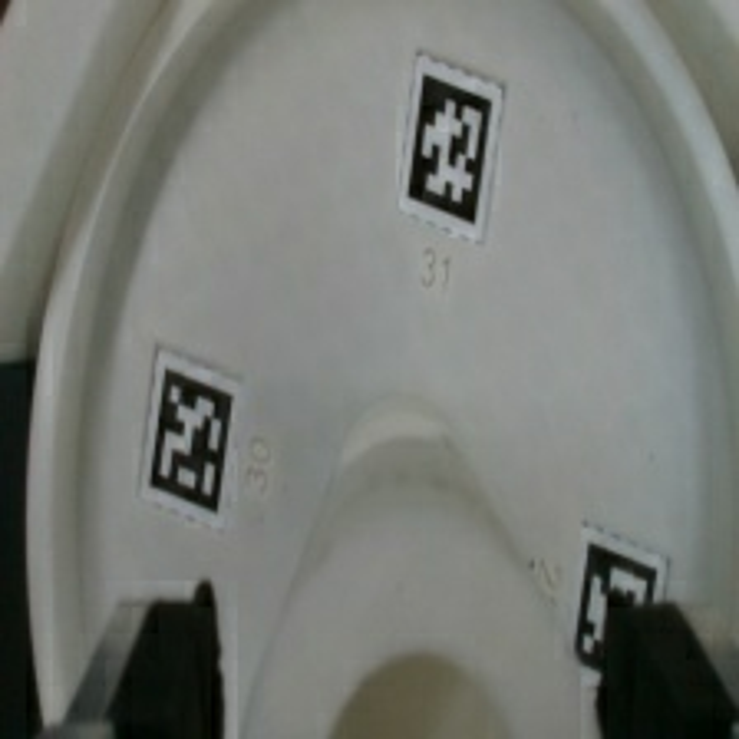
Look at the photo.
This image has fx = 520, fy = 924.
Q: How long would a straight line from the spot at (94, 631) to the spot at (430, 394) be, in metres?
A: About 0.105m, straight-line.
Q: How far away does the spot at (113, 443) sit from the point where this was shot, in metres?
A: The depth is 0.152m.
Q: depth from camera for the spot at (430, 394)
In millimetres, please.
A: 150mm, roughly.
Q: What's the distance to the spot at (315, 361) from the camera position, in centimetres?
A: Roughly 15.0cm.
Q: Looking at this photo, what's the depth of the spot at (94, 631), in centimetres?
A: Maybe 15.2cm.
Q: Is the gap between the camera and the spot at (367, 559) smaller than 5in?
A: yes
